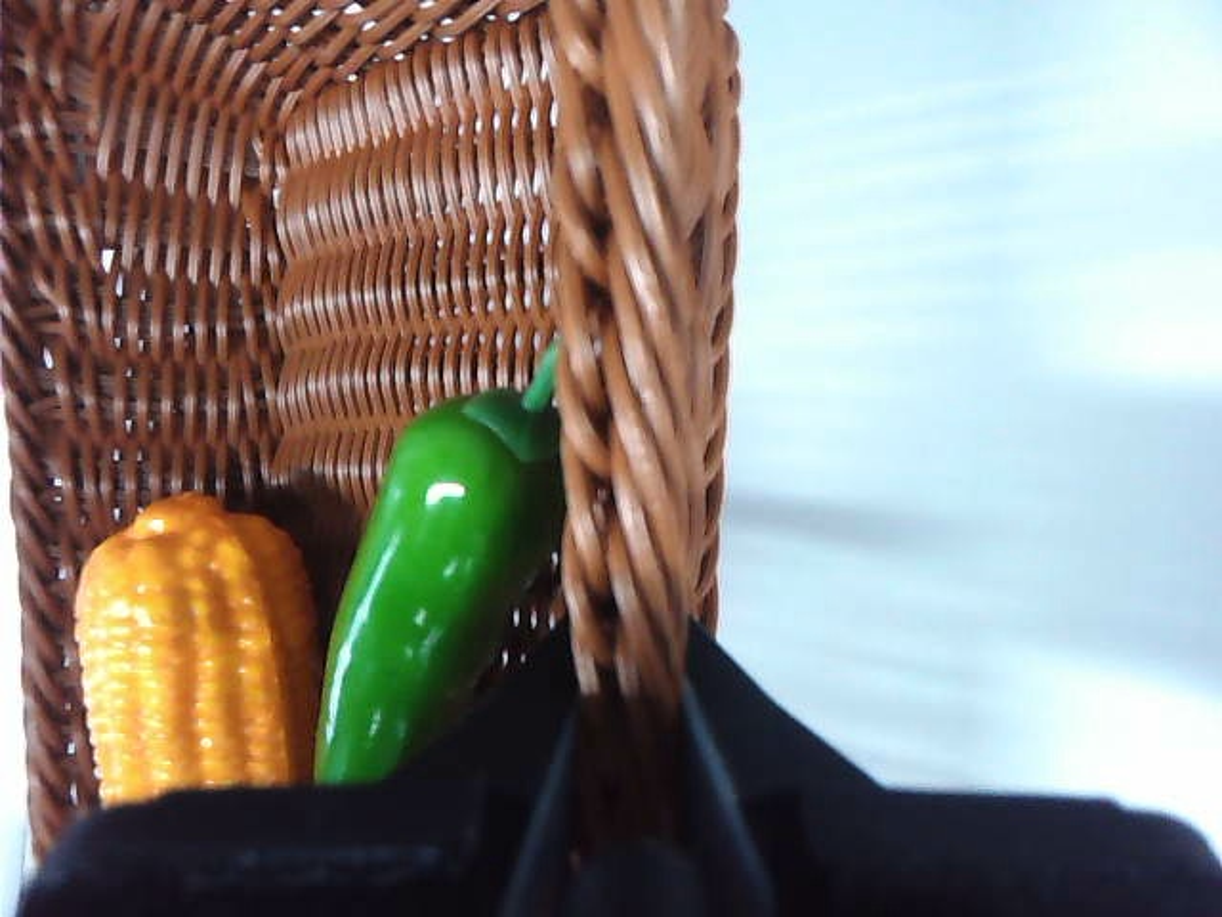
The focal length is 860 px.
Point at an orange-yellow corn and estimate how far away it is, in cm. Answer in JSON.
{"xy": [193, 652], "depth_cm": 18.7}
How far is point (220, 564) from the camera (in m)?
0.193
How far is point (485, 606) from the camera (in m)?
0.141
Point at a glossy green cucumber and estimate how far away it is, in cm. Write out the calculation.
Pixel: (430, 595)
Edges: (363, 537), (527, 595)
Size in the image = sqrt((527 - 363)^2 + (595 - 537)^2) = 174 px
Actual size: about 2.9 cm
Depth = focal length * actual size / size in the image = 860 * 2.9 / 174 = 14.3 cm
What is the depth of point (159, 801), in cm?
5.7
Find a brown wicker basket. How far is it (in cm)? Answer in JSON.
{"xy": [403, 251], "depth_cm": 20.5}
